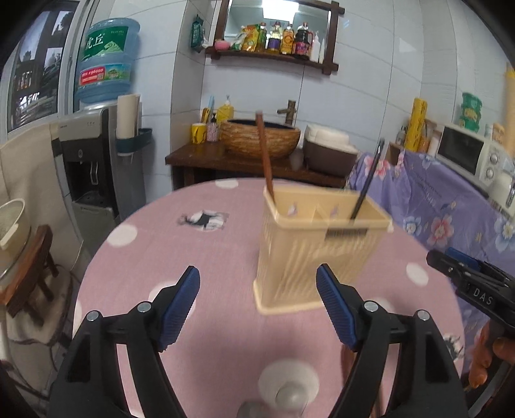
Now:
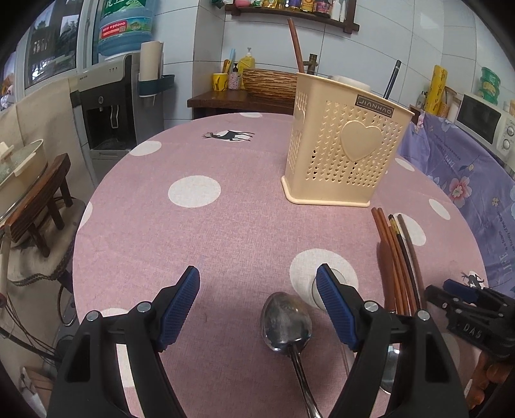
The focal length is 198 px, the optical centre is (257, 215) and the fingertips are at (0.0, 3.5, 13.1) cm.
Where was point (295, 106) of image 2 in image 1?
[261, 224]
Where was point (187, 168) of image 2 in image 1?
[163, 269]
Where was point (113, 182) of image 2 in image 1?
[95, 280]
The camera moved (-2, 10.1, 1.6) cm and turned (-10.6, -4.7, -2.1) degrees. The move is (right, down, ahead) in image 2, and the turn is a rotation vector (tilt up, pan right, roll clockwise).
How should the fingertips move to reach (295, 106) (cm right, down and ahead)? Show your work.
In image 1: (261, 224)
Lens distortion: too large to triangulate
Depth ≈ 20.9 cm
Right of the camera ≈ 4.5 cm
Down from the camera ≈ -13.2 cm
Offset = (right, down, depth) − fingertips = (4.5, -13.2, 20.9) − (0.0, 3.5, 13.1) = (4.5, -16.7, 7.8) cm
Would closing now pinch that exact spot? no
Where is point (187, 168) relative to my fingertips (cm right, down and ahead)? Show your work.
In image 1: (163, 269)
Lens distortion: too large to triangulate
Depth ≈ 28.6 cm
Right of the camera ≈ -10.8 cm
Down from the camera ≈ -7.4 cm
Offset = (right, down, depth) − fingertips = (-10.8, -7.4, 28.6) − (0.0, 3.5, 13.1) = (-10.8, -10.9, 15.5) cm
Would closing now pinch that exact spot? no
